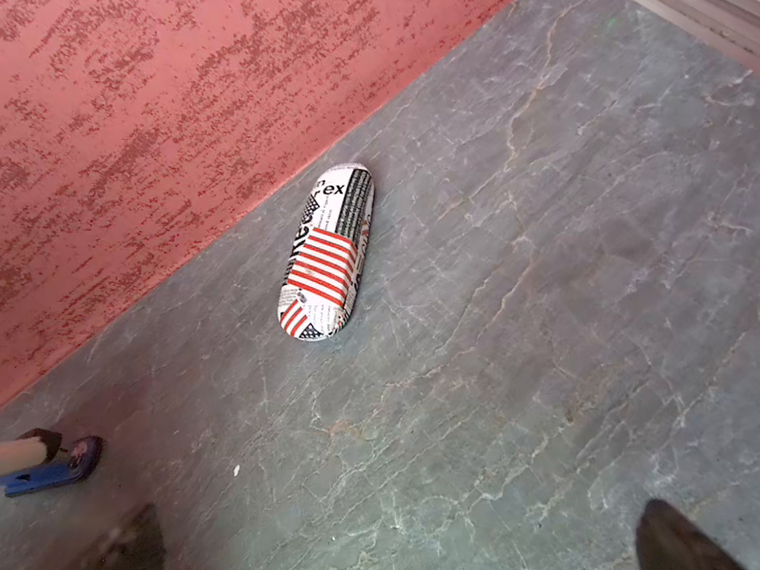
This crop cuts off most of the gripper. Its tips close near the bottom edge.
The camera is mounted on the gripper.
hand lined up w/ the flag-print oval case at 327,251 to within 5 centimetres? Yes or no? No
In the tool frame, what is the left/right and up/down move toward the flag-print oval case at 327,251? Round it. Left by 6 centimetres; down by 8 centimetres
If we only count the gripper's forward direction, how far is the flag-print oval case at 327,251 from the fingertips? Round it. About 30 centimetres
